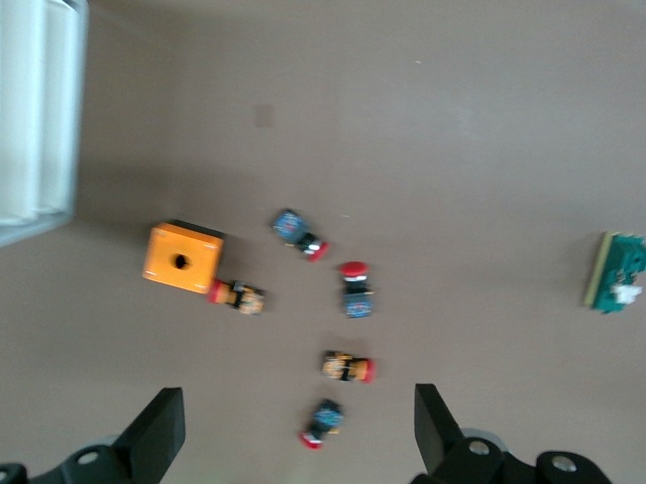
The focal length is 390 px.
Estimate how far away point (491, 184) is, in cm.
55.5
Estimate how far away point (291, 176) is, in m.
0.539
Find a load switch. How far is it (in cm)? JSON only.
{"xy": [618, 273], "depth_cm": 56.6}
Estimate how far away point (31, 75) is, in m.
0.408
